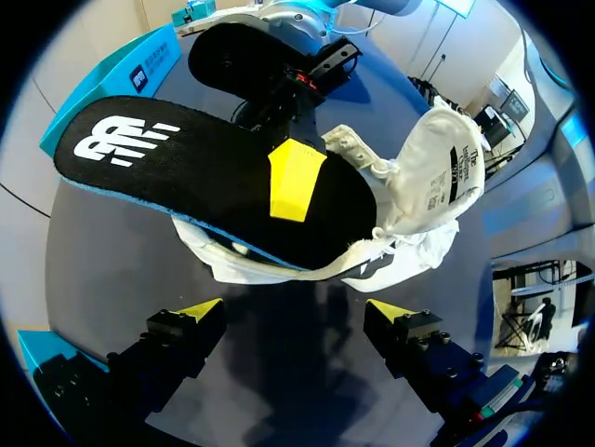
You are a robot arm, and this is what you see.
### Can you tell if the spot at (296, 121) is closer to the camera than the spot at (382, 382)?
yes

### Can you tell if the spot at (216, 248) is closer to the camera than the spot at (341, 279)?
yes

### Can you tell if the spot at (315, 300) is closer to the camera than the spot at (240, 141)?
no

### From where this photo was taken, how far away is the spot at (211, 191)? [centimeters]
Looking through the camera, the spot at (211, 191) is about 8.0 centimetres away.

